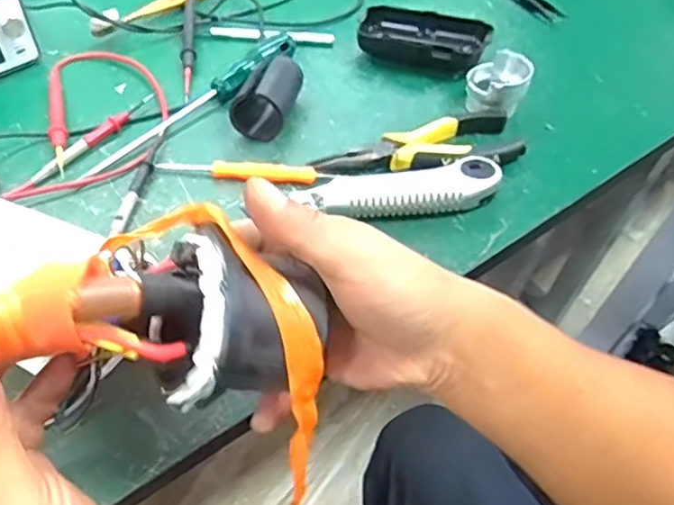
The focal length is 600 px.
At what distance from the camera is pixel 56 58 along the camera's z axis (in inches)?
23.00

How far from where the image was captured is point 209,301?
8.96 inches

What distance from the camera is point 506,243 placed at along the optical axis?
17.17 inches

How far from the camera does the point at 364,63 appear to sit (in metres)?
0.58

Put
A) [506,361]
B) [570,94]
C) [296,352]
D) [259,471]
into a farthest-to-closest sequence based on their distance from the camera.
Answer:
[259,471]
[570,94]
[506,361]
[296,352]

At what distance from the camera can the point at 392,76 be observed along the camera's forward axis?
1.863ft

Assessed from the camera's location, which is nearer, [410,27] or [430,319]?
[430,319]

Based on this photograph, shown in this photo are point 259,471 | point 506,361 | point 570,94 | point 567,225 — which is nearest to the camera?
point 506,361

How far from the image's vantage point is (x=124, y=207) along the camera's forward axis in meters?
0.43

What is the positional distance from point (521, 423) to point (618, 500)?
0.215ft

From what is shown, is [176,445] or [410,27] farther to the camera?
[410,27]

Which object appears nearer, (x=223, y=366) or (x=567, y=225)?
(x=223, y=366)

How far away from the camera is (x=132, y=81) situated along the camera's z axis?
0.56 m

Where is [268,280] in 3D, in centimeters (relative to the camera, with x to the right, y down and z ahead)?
(-3.0, 1.3, 25.2)

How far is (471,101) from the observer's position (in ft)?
1.73

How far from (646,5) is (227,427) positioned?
1.910 ft

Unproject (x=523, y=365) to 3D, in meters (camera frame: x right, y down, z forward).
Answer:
(0.086, 0.055, 0.296)

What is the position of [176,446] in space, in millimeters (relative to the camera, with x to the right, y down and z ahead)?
(-91, 110, 319)

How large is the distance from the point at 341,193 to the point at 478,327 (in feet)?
0.58

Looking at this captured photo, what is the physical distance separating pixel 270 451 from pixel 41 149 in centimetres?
77.3

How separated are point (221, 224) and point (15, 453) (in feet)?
0.39

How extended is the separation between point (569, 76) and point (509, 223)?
19.4 cm

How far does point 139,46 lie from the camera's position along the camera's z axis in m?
0.59
